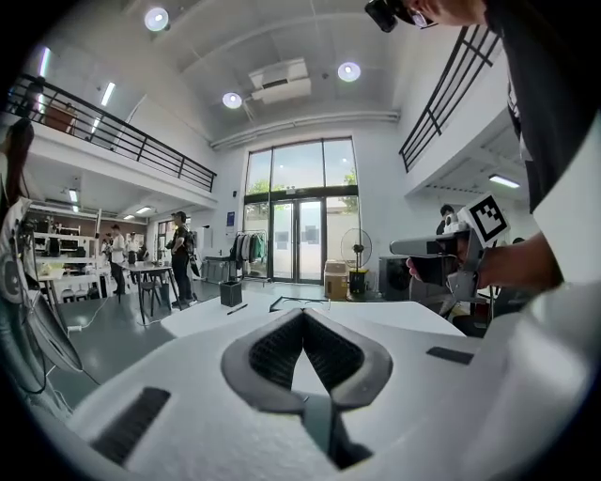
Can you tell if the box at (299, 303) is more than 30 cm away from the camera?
Yes.
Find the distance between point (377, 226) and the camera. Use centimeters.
337 cm.
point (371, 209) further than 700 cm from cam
No.
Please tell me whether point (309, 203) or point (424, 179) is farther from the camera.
Point (309, 203).
